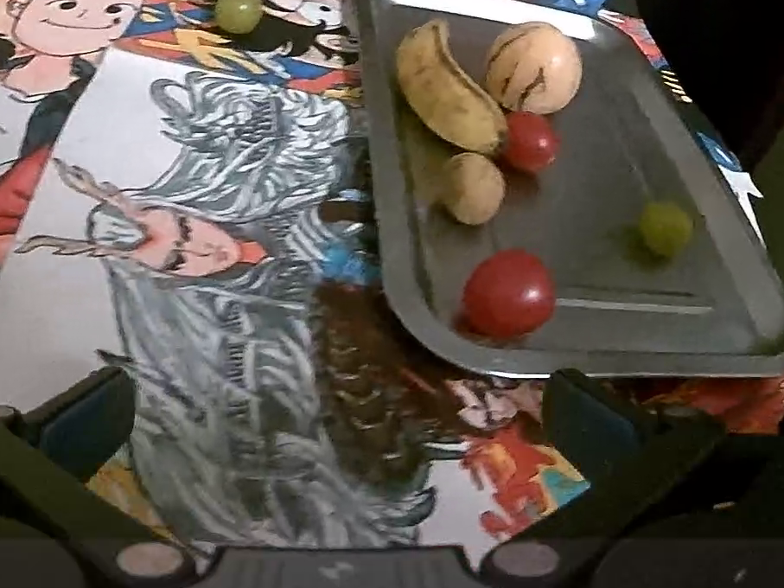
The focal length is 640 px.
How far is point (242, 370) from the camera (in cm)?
18.8
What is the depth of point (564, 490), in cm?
18.5
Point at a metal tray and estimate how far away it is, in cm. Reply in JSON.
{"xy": [713, 207], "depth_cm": 30.6}
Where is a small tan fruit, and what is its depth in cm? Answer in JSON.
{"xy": [472, 188], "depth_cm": 25.2}
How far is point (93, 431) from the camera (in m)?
0.112
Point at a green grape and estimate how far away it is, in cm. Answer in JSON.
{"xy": [664, 226], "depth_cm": 26.9}
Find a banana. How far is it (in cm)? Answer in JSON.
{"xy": [443, 86], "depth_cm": 29.3}
